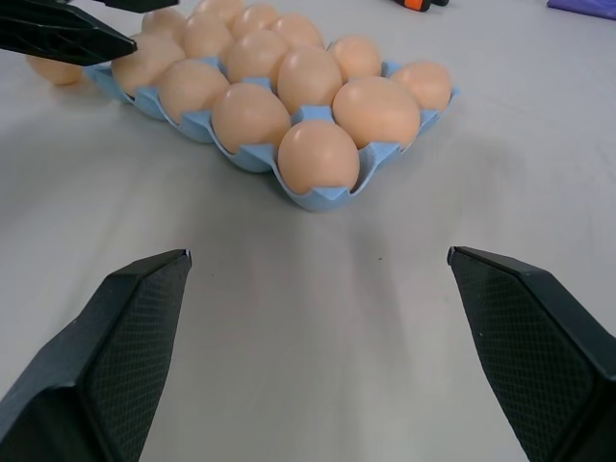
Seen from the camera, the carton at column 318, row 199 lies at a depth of 0.185 metres.
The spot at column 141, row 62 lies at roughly 0.234 metres from the camera.
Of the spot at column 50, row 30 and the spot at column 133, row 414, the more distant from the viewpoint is the spot at column 50, row 30.
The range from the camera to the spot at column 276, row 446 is 0.127 metres.
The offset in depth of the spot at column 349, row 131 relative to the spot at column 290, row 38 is -0.057 metres.
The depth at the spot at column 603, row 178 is 0.232 metres.
